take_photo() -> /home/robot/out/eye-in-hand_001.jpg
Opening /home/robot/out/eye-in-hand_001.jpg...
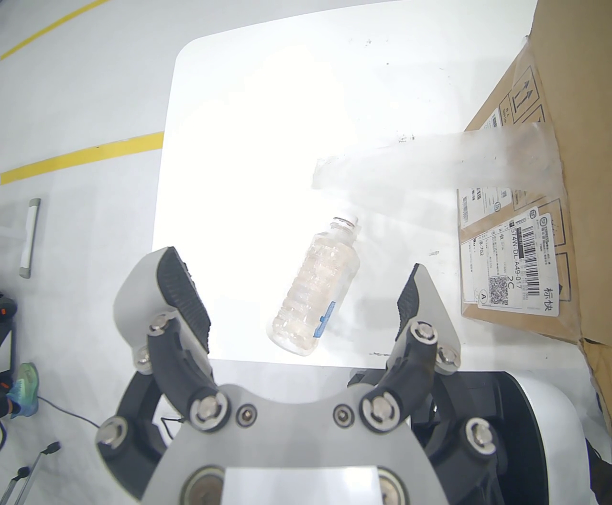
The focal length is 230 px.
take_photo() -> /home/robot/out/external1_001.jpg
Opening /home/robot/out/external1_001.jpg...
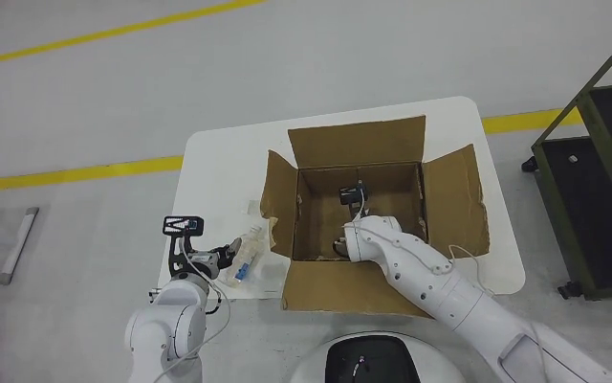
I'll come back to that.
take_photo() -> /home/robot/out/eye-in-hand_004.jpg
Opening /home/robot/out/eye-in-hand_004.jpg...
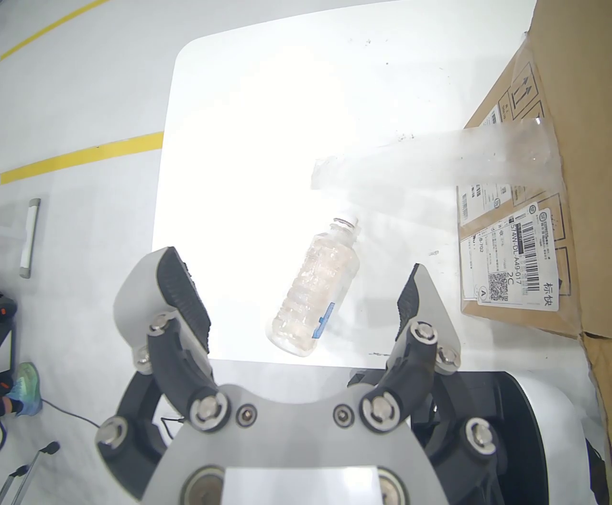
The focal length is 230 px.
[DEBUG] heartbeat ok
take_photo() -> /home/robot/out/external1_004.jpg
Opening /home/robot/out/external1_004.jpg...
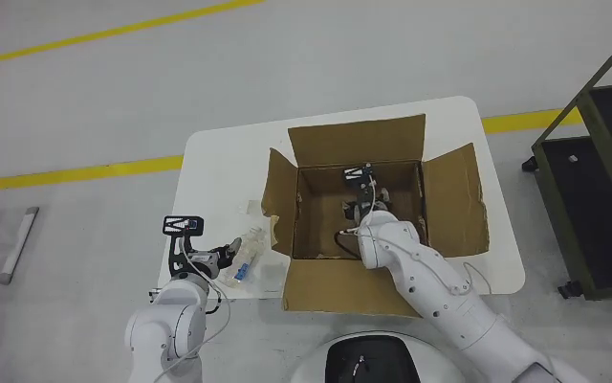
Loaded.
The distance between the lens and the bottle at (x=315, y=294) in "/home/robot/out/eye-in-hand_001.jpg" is 26.2 cm.
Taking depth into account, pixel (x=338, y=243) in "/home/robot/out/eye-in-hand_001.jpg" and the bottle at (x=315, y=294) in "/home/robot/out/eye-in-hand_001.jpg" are 6.5 cm apart.
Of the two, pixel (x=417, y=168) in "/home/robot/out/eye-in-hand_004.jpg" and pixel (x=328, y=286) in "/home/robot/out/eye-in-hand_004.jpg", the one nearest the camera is pixel (x=328, y=286) in "/home/robot/out/eye-in-hand_004.jpg".
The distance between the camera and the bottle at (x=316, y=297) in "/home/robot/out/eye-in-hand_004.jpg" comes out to 26.1 cm.
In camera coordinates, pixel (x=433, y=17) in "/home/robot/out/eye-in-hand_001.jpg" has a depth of 34.3 cm.
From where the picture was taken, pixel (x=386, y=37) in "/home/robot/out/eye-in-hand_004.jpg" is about 35.3 cm away.
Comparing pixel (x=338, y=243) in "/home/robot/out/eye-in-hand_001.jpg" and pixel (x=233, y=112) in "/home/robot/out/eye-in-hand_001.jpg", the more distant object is pixel (x=233, y=112) in "/home/robot/out/eye-in-hand_001.jpg".
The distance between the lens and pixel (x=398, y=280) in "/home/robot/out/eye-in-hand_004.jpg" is 30.3 cm.
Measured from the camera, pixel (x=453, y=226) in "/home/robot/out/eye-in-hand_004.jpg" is 29.8 cm away.
